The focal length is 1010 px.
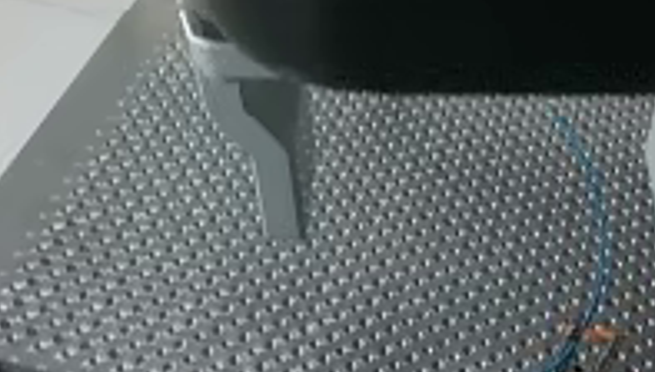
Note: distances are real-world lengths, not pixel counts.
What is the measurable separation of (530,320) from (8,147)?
1.25m

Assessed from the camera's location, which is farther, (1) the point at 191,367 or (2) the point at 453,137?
(2) the point at 453,137

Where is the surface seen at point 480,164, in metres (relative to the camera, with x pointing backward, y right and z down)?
(-0.873, 0.133, -0.019)

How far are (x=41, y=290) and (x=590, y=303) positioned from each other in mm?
412

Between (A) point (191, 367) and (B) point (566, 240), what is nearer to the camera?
(A) point (191, 367)

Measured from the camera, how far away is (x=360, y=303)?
76.4 cm

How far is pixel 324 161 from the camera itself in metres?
0.86

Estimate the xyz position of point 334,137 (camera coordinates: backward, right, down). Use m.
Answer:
(-0.886, 0.006, -0.042)

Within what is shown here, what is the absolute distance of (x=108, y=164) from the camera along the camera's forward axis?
33.26 inches

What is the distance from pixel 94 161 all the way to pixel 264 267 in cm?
17.7

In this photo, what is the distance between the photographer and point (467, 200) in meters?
0.84

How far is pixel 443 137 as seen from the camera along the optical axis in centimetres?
89.5

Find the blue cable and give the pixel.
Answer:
[603, 227]

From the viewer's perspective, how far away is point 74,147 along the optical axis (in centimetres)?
85.6

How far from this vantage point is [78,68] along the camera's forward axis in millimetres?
1933

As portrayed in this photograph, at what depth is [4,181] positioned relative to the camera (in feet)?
2.71

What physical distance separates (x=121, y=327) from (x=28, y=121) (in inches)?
46.14
